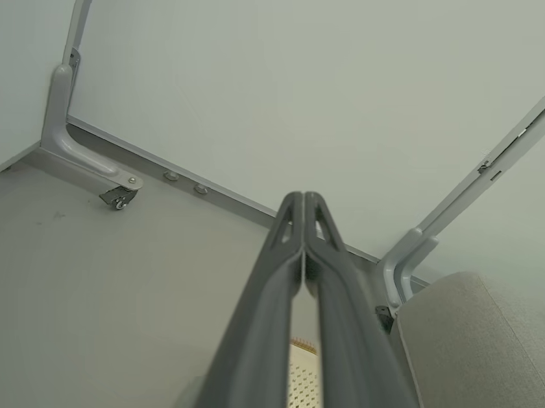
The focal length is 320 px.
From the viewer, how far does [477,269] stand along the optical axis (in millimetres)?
981

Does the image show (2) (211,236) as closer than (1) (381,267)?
Yes

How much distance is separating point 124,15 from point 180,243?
1.596 ft

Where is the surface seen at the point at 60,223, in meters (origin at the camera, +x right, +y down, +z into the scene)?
(-0.407, 0.037, 0.635)

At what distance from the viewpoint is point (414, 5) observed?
1.907ft

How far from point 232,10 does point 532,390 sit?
32.41 inches

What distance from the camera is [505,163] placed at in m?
0.769

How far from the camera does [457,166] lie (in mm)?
781

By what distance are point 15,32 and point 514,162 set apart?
1.038 metres

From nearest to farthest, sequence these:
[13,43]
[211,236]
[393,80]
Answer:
[13,43] < [393,80] < [211,236]

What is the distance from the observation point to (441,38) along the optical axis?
61.3 cm

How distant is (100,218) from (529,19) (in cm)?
98.3

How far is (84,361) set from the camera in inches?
19.40

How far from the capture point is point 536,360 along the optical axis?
0.480m

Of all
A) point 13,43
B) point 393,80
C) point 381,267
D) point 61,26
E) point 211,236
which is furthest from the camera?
point 381,267

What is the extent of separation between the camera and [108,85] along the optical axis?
69.8 centimetres

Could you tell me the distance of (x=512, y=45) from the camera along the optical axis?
2.009 ft

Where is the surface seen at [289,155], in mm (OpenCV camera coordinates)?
(42, -119, 779)

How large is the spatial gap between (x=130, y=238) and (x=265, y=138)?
368 millimetres

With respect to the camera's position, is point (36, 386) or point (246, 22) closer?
point (36, 386)

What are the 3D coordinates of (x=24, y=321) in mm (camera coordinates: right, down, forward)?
(-367, 175, 492)

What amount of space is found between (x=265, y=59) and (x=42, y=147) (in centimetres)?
48.2
